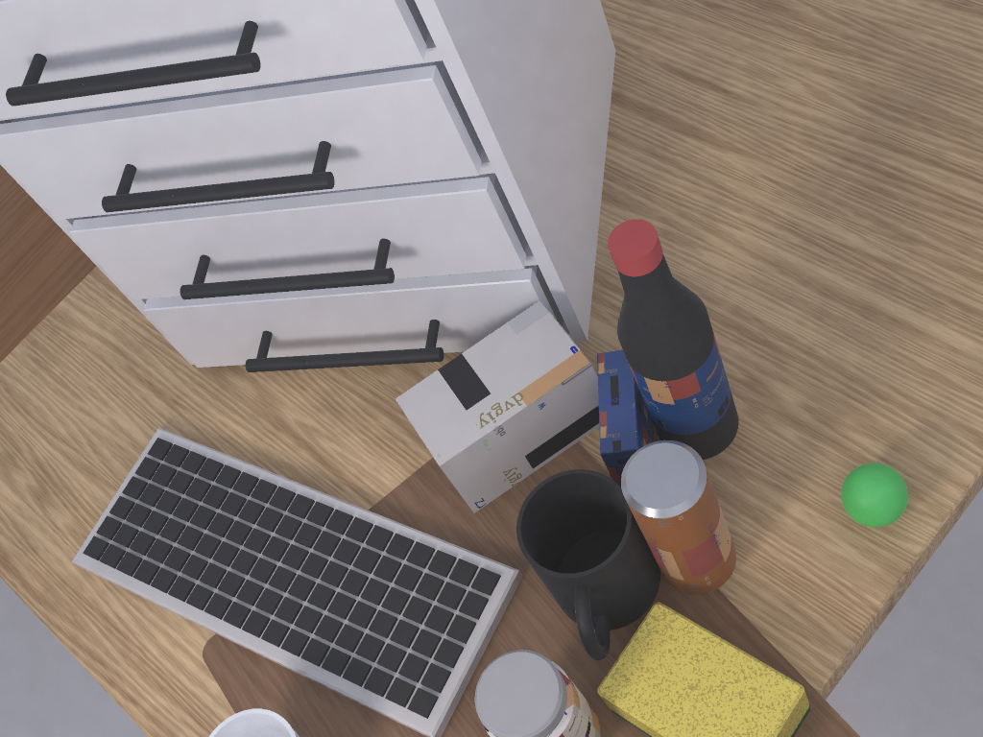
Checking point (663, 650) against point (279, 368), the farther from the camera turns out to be point (279, 368).
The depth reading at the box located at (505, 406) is 91 cm.
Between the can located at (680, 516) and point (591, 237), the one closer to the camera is the can located at (680, 516).
